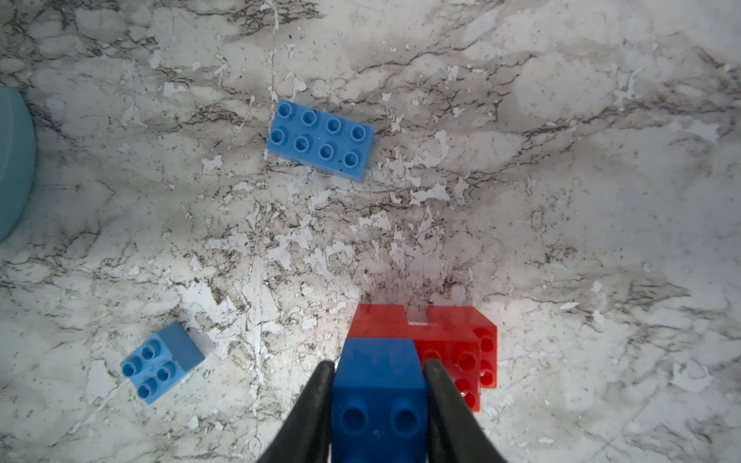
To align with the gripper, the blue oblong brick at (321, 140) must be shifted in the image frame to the right.
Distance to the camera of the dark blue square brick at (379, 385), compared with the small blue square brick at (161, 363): closer.
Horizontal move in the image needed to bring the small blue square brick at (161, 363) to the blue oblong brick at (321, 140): right.
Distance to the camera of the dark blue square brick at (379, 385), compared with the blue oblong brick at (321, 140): closer.
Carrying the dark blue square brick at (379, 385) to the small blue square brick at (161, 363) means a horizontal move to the left in the frame.
